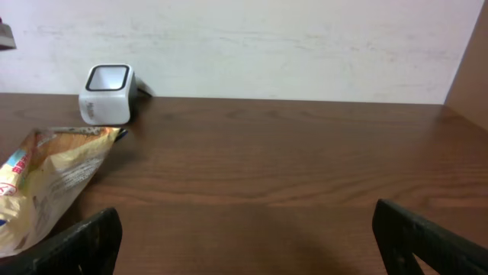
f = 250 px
- How should I move, left or right, to get my gripper in line with the snack bag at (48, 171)?
- left
- In the direction the gripper is pointing, how far off is the snack bag?
- ~15.2 centimetres
